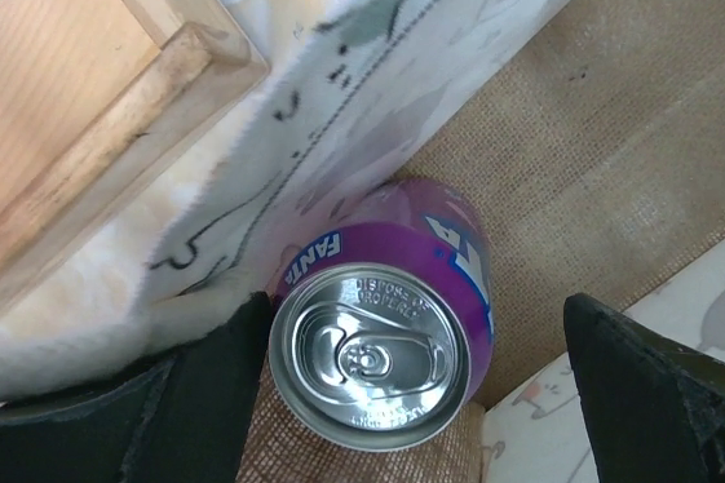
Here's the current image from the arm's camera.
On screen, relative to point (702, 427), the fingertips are higher.
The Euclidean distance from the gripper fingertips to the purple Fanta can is 1.1 in.
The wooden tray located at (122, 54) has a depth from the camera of 9.0 in.
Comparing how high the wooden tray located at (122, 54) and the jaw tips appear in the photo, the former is higher.
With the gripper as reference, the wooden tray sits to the left.
